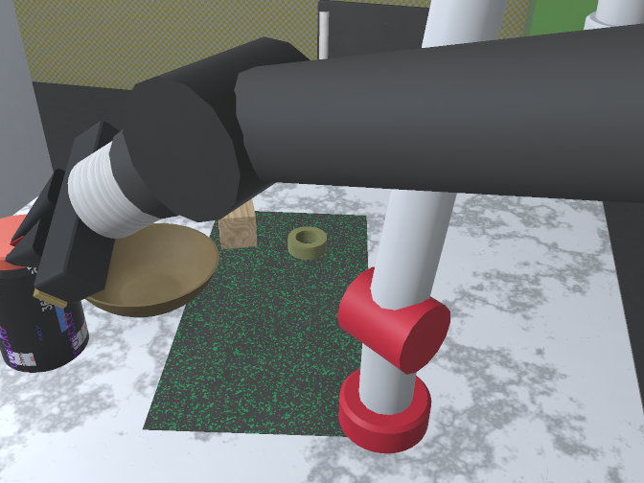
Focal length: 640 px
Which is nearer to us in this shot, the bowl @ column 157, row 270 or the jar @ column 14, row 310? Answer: The jar is in front.
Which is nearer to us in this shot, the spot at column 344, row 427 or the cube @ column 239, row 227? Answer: The spot at column 344, row 427 is in front.
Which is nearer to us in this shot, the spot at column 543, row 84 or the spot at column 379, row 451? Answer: The spot at column 543, row 84 is in front.
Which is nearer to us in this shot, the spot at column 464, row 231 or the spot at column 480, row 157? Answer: The spot at column 480, row 157 is in front.
